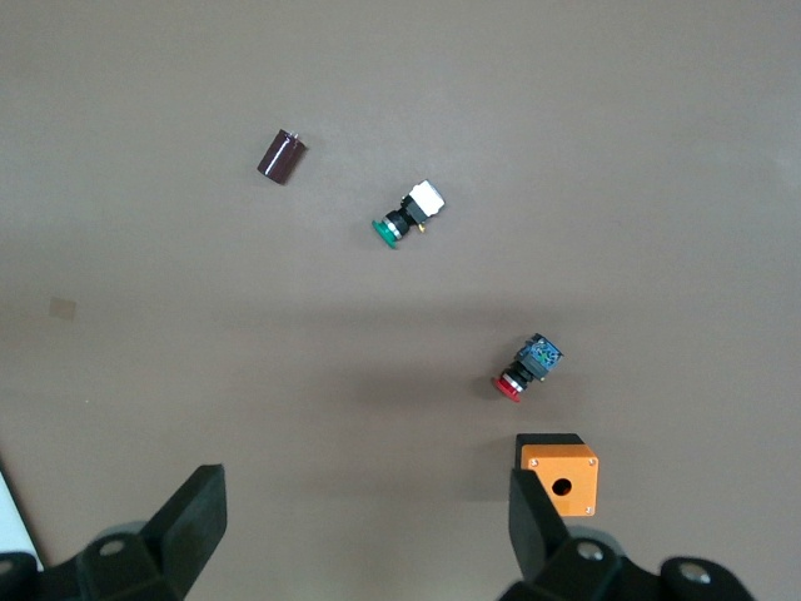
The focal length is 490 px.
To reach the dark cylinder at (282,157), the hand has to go left.
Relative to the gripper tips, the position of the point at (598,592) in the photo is lower.
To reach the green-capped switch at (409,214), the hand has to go right.
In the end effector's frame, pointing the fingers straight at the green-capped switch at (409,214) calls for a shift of 2.1 cm right and 11.2 cm up.
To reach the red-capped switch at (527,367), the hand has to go right.
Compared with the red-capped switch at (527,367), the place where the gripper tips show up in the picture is lower.
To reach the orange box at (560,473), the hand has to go right.
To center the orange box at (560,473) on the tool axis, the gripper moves 18.6 cm right and 17.0 cm down.
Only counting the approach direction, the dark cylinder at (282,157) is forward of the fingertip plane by 37.5 cm.
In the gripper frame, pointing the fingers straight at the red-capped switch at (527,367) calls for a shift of 15.4 cm right and 5.8 cm down.
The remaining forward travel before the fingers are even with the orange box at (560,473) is 34.8 cm.
